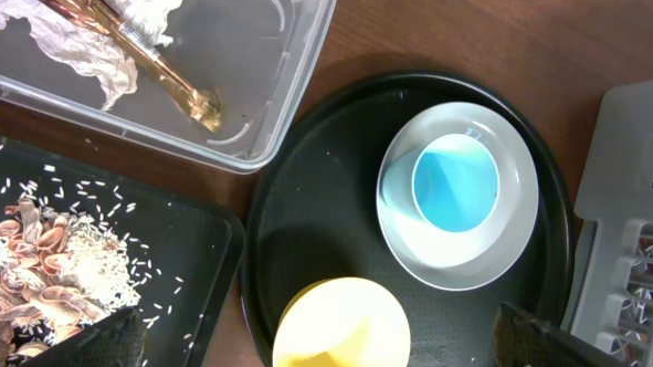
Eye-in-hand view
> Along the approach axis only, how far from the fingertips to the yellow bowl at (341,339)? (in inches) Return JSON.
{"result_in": 7.0}
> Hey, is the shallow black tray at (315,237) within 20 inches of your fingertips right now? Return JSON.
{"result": true}
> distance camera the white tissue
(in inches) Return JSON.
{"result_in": 10.7}
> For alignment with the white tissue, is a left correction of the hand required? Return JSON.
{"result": true}
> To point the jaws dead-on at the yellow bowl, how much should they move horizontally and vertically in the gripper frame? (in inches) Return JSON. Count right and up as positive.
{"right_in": 0.7, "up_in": -7.9}
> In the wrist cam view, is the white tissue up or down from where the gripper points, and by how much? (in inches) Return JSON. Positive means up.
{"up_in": 2.2}
